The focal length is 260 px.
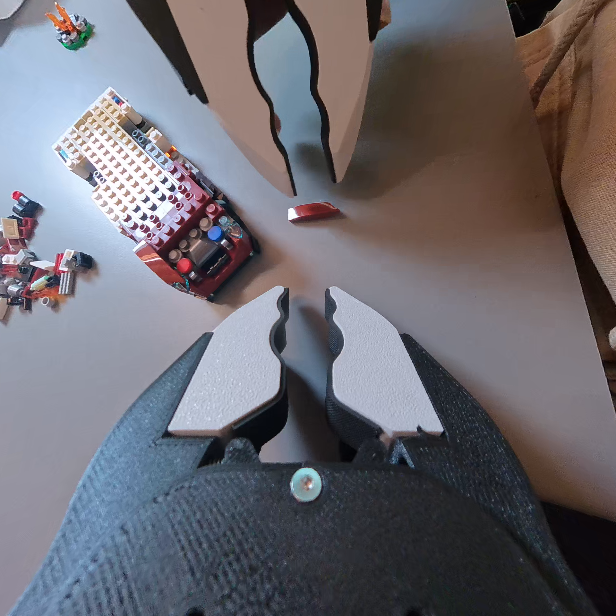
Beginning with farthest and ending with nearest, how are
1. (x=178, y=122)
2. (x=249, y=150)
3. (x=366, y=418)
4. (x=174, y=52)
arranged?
1. (x=178, y=122)
2. (x=249, y=150)
3. (x=174, y=52)
4. (x=366, y=418)

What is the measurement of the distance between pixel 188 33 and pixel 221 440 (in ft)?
0.455

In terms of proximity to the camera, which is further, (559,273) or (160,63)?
(160,63)

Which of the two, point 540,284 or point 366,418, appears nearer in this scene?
point 366,418

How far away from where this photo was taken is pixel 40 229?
20.7cm

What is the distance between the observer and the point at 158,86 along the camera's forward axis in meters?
0.209

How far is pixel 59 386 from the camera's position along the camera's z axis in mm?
175

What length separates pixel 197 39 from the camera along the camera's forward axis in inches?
3.79

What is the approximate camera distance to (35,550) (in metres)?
0.156

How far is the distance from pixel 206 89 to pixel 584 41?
0.623 ft

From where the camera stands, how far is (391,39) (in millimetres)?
171

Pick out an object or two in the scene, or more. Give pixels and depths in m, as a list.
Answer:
- grey worktop (433, 300): 0.136 m
- loose dark red curved brick (313, 211): 0.154 m
- part-built brick model (156, 196): 0.153 m

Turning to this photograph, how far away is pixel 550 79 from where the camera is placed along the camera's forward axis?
0.144m

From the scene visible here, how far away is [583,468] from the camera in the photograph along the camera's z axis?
4.33 inches

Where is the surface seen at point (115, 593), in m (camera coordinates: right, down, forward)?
(-0.028, 0.042, 0.038)

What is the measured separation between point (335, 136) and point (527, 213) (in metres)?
0.107

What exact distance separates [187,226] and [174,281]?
0.101ft

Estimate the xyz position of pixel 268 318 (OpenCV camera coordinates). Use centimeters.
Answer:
(-1.6, 0.4, 10.2)
